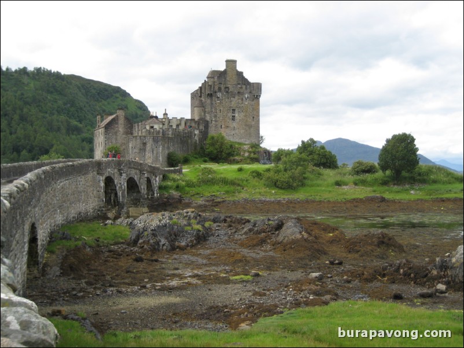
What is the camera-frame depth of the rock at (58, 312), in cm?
1205.5
